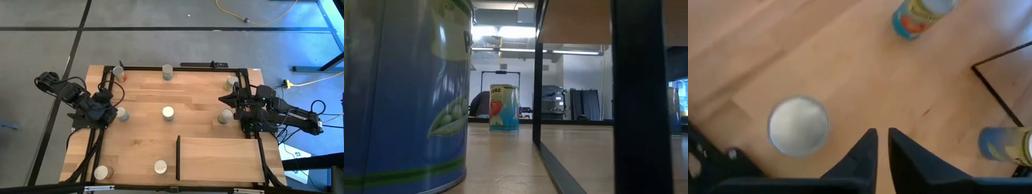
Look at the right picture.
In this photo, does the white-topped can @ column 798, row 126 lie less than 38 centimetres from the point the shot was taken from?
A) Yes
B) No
A) Yes
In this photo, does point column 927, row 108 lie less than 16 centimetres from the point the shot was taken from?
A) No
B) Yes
A) No
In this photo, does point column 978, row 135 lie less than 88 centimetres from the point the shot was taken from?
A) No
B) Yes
B) Yes
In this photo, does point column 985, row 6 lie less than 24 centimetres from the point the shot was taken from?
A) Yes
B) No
B) No
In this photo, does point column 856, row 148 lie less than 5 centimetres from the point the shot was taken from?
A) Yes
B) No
B) No
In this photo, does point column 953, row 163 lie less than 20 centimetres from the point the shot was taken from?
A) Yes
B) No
B) No
